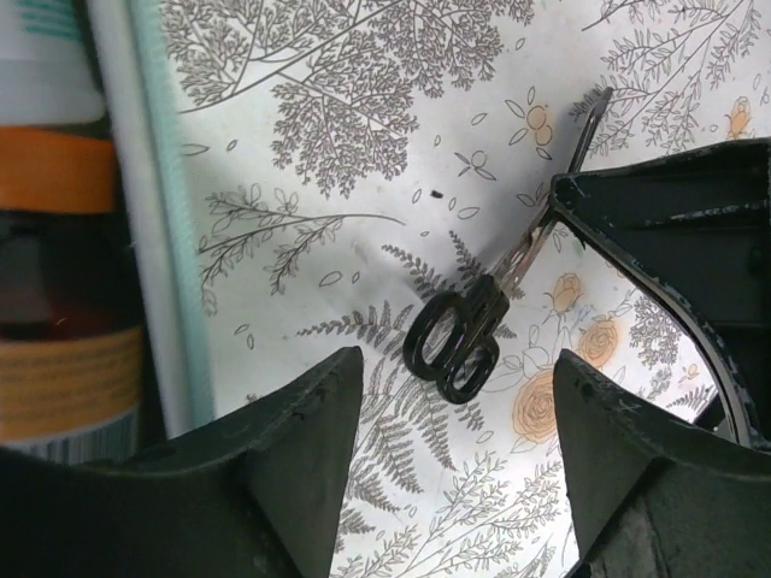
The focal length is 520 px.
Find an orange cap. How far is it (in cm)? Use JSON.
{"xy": [21, 169], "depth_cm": 10.0}
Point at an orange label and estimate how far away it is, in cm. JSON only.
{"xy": [31, 390], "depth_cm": 10.3}
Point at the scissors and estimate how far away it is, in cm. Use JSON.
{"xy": [468, 355], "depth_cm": 20.3}
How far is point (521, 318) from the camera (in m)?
0.233
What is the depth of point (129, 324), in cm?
11.7
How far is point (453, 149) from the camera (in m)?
0.194
